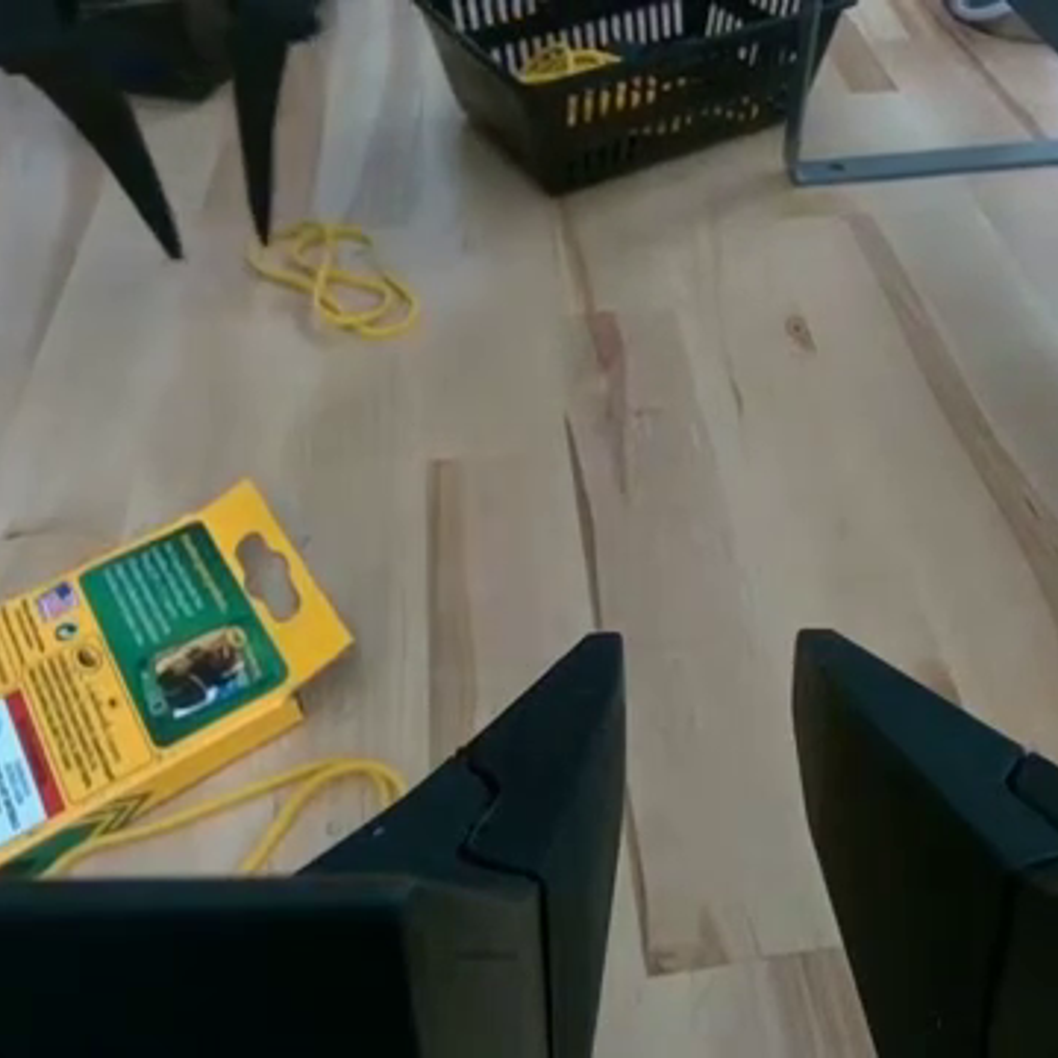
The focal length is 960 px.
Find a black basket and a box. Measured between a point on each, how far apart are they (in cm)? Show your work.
Black basket: at (697, 86), depth ≈ 37.6 cm
Box: at (13, 736), depth ≈ 21.9 cm
Gap in the image plane ≈ 27.8 cm
Depth gap = 37.6 - 21.9 = 15.7 cm
Total distance = sqrt(gap in the image plane^2 + depth gap^2) = sqrt(27.8^2 + 15.7^2) = 31.9 cm
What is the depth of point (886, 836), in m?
0.08
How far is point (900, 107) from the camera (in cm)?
43.1
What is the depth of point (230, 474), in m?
0.29
